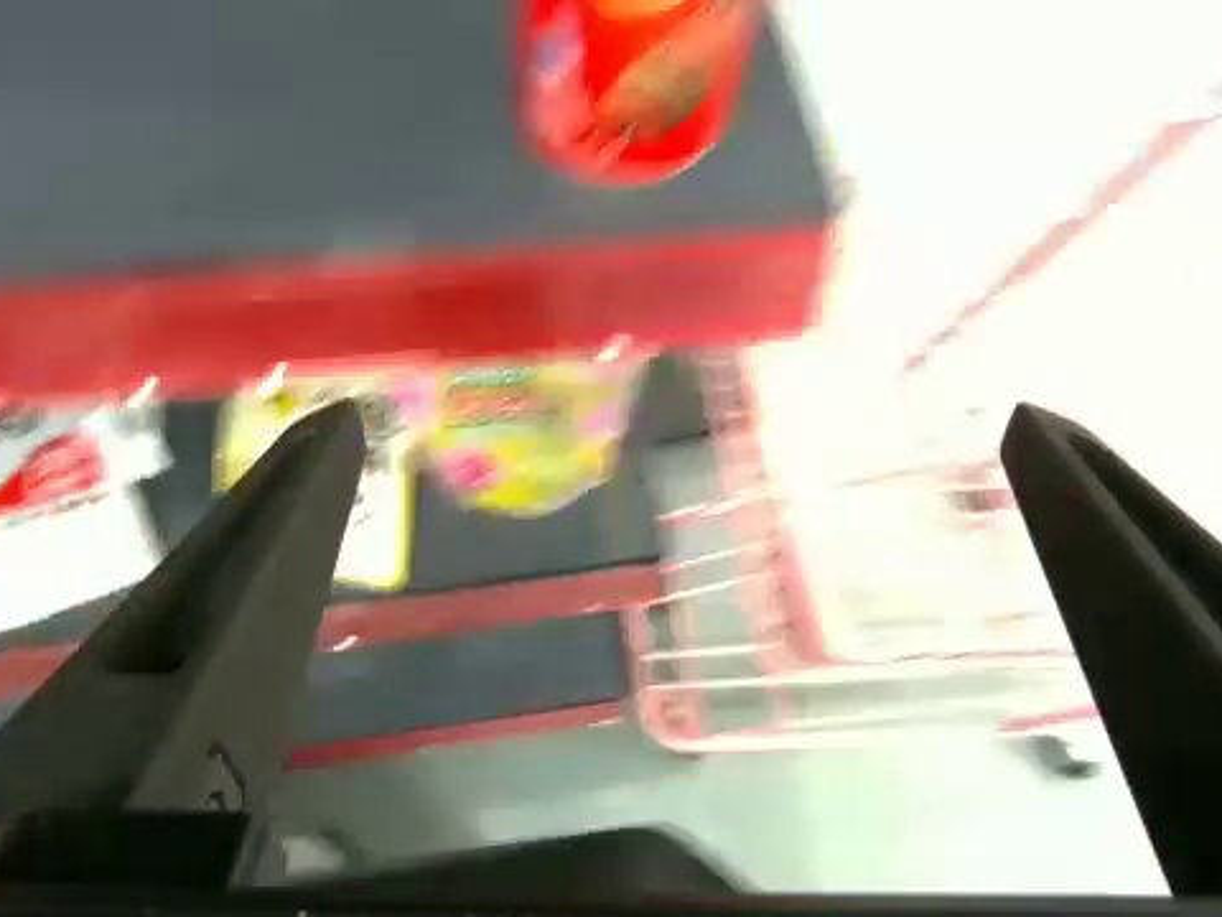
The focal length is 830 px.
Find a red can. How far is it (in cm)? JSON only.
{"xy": [632, 62], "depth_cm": 22.8}
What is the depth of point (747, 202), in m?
0.270
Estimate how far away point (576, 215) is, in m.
0.261
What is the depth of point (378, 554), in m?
0.615
